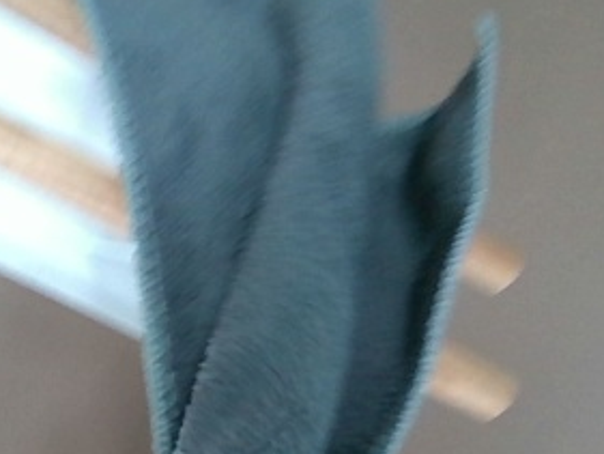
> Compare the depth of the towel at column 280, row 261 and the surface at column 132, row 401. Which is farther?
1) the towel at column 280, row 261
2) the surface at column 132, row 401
2
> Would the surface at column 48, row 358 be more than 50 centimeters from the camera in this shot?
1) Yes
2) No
2
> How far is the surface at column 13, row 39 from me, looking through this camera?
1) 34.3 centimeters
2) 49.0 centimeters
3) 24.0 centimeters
3
